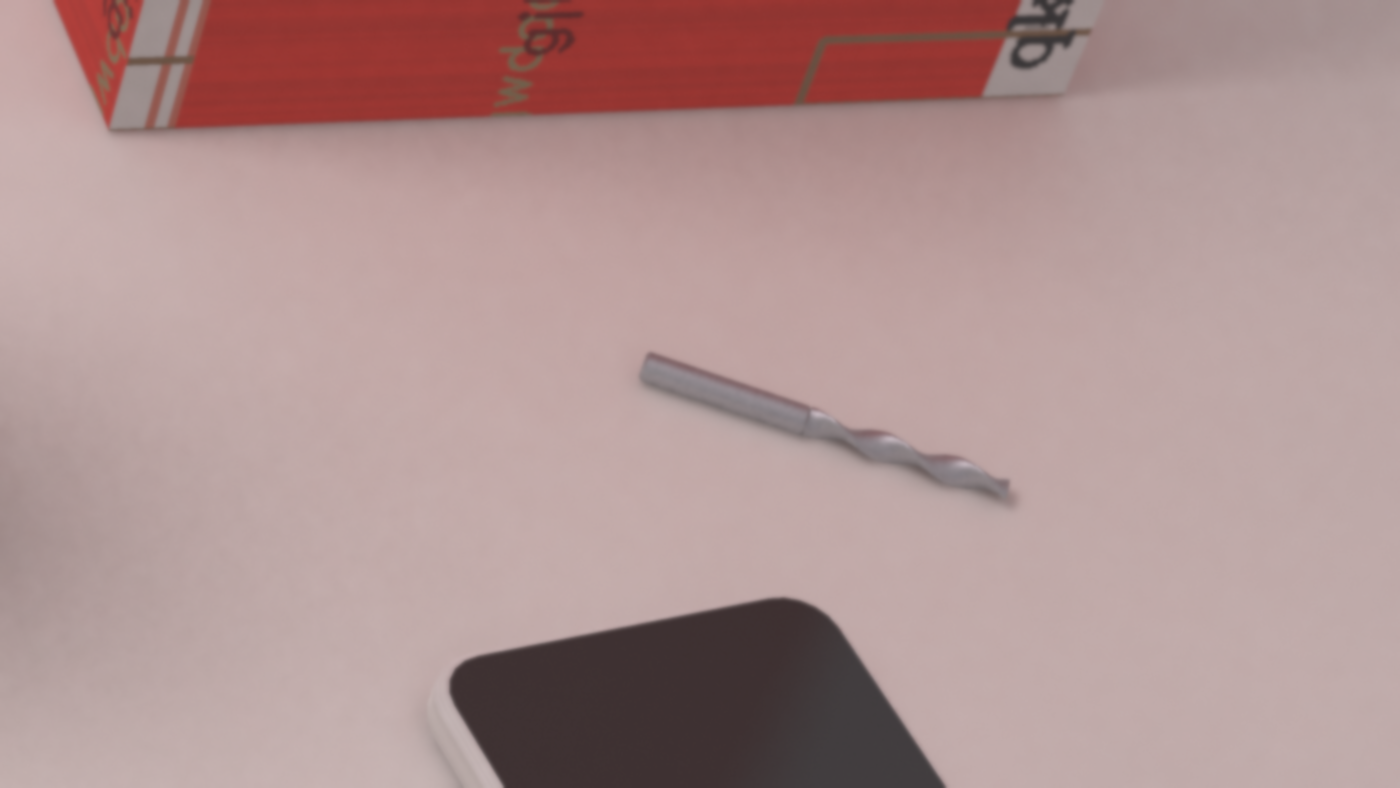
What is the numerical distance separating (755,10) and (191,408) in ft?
0.475

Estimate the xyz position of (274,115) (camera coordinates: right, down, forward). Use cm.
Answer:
(-7.5, -4.9, 90.0)

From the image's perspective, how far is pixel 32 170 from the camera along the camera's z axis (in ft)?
2.872

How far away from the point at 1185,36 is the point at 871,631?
19.8cm

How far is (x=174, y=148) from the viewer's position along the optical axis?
2.921 ft

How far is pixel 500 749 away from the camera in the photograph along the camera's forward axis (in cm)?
79.5

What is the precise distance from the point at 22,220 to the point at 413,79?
0.081 metres

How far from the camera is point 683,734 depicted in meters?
0.809

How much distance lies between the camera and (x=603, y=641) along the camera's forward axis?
32.25 inches

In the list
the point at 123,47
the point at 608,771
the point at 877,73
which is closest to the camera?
the point at 608,771

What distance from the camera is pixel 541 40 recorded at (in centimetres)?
91.1

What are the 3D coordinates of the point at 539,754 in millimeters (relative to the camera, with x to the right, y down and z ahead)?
(-25, 57, 797)

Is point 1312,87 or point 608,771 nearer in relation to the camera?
point 608,771

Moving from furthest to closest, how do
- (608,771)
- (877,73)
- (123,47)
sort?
(877,73) → (123,47) → (608,771)

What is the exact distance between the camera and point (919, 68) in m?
0.954

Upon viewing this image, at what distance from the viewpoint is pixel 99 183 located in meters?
0.878

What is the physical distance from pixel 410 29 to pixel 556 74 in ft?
0.112

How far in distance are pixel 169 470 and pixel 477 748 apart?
0.077m

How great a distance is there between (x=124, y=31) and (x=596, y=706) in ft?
0.511

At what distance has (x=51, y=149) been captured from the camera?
34.68 inches

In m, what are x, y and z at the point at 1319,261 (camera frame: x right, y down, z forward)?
(0.117, -0.025, 0.961)

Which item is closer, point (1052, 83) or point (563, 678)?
point (563, 678)

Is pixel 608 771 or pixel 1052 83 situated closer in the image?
pixel 608 771
